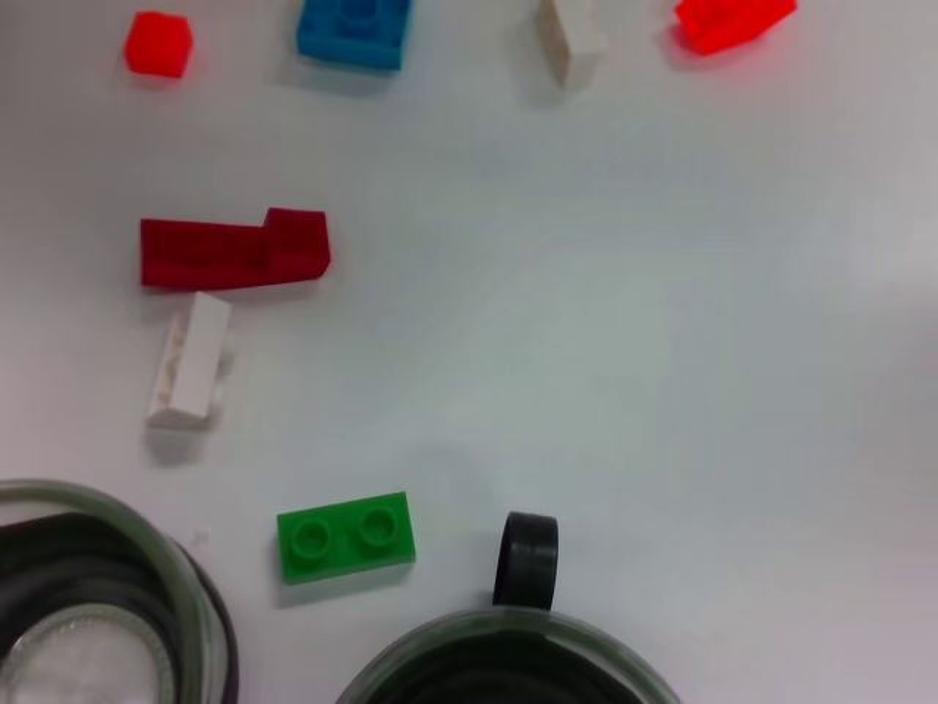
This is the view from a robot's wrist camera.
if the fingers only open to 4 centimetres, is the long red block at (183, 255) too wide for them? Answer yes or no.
no

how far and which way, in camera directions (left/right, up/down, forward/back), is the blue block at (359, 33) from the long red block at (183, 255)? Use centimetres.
4.3 right / 7.1 up / 3.2 forward

